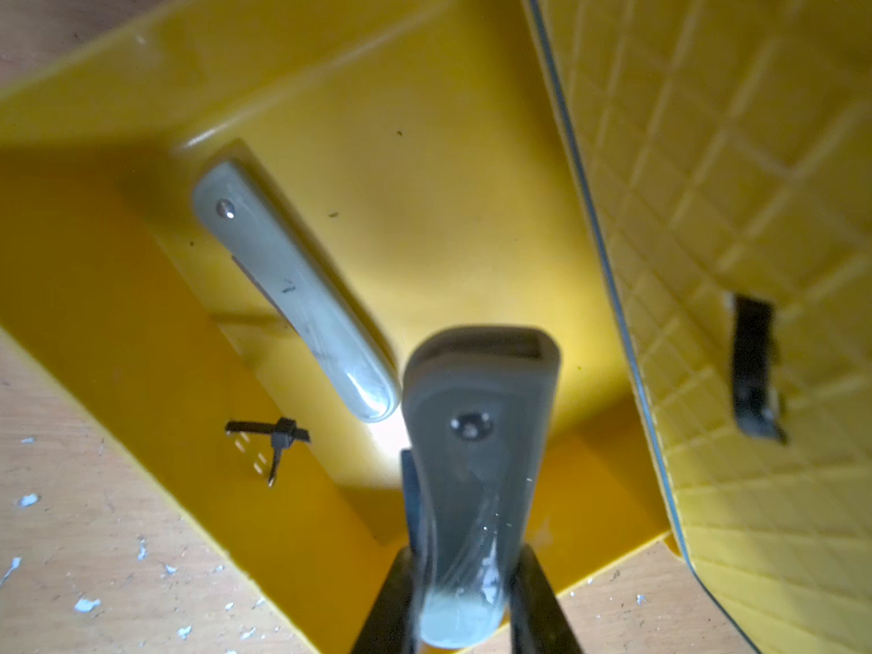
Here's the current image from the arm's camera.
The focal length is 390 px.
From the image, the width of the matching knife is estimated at 2.1 cm.
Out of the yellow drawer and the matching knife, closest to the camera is the yellow drawer.
